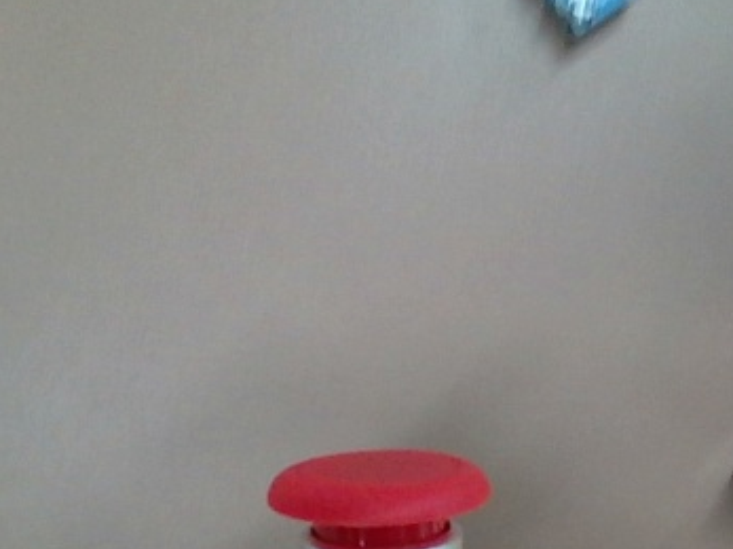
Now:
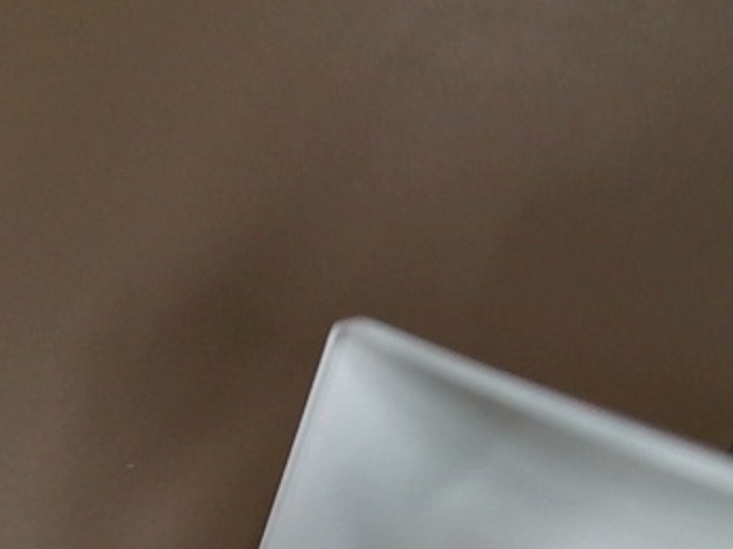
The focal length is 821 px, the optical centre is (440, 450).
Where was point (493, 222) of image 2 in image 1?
hidden
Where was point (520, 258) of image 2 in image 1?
hidden
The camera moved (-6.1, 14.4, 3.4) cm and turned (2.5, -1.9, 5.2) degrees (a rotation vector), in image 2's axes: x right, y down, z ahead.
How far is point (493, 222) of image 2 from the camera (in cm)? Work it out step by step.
Same point in image 1: hidden, so can't triangulate
Depth by eye ~ 37.3 cm
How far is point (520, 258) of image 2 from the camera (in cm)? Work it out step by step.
Same point in image 1: hidden, so can't triangulate
Depth by eye ~ 37.7 cm
